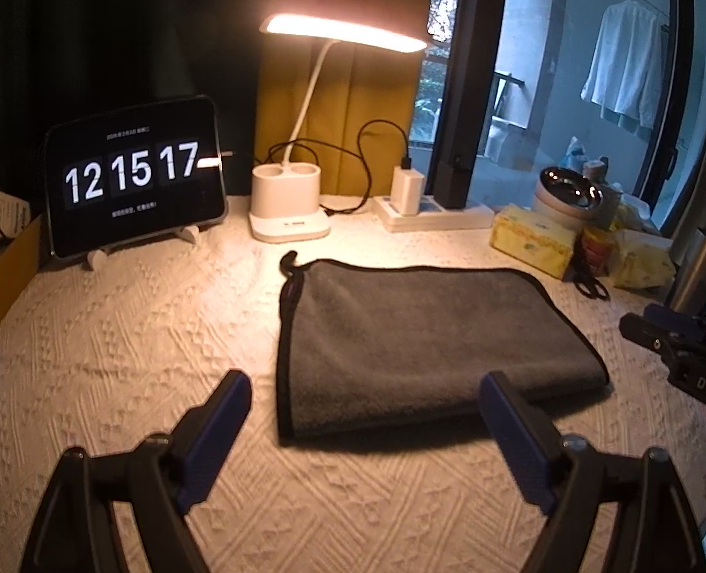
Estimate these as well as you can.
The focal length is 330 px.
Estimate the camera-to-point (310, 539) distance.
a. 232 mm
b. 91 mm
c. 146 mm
c
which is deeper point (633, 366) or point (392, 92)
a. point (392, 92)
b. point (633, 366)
a
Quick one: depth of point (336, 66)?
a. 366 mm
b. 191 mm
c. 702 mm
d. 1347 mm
a
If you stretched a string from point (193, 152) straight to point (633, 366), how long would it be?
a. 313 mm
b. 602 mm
b
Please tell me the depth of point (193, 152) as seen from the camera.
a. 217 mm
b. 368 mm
b
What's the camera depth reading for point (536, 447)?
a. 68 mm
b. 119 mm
a
